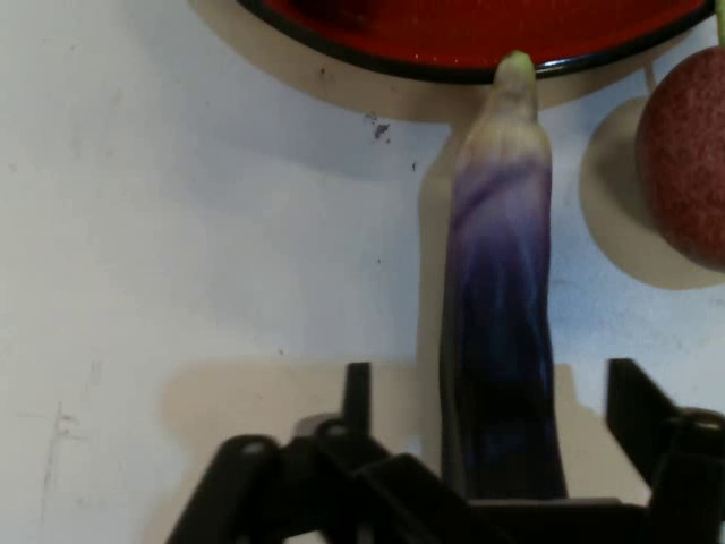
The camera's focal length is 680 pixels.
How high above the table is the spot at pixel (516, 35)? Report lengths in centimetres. 1.7
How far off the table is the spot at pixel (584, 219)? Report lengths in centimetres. 0.0
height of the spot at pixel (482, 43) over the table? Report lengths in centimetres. 1.7
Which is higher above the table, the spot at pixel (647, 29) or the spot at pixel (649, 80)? spot at pixel (647, 29)
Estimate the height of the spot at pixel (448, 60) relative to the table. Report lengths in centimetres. 3.5
